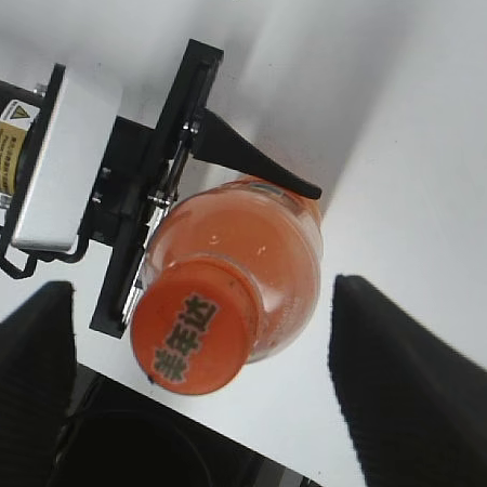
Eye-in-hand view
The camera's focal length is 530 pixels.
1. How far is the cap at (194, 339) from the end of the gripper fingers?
0.2 inches.
